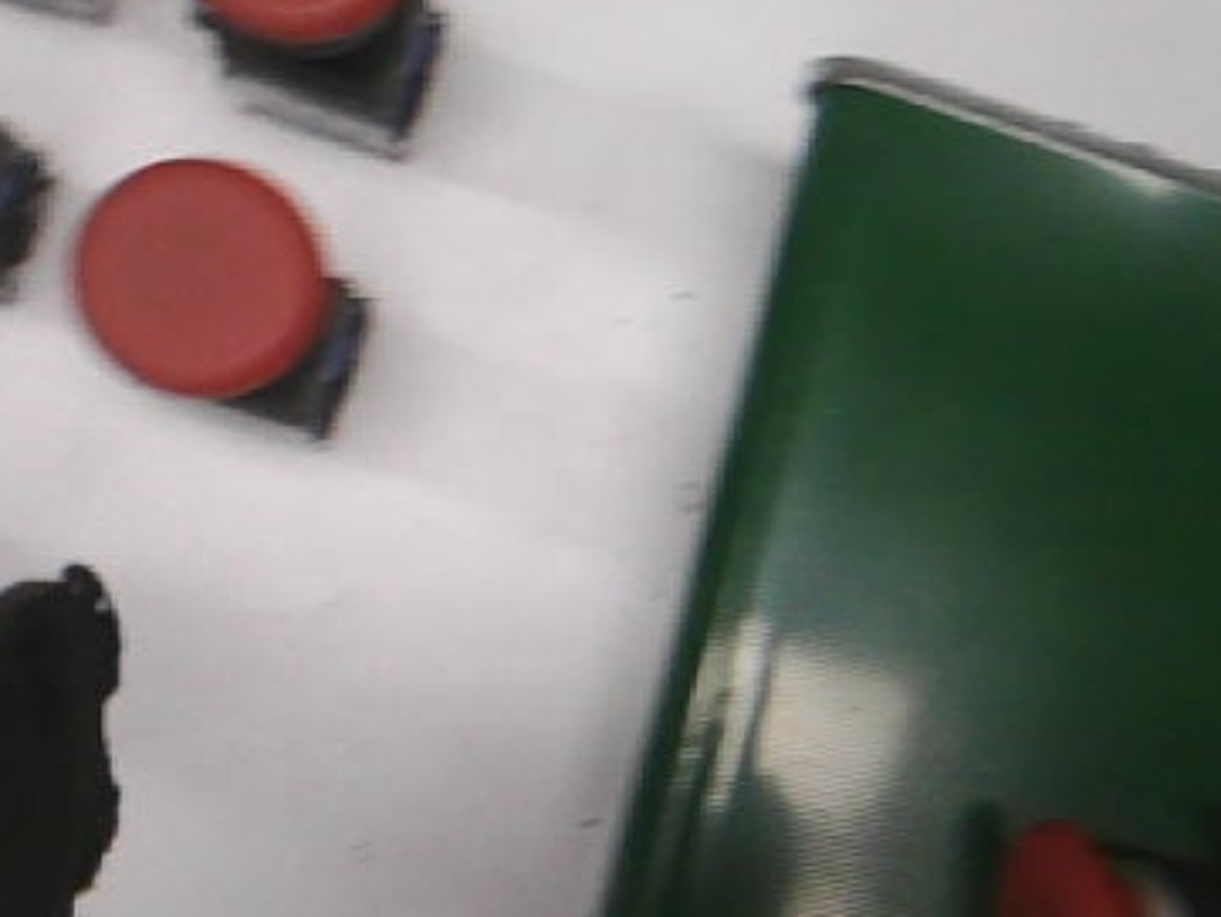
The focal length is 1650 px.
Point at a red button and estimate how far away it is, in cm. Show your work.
Pixel: (194, 269)
Edges: (146, 171), (254, 386)
Apparent size = √((254 − 146)² + (386 − 171)²) = 241 px
Real size ≈ 3.7 cm
Distance = focal length × real size / apparent size = 1650 × 3.7 / 241 = 25.3 cm
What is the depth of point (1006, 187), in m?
0.278
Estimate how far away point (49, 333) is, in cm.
31.9
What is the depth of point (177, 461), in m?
0.317
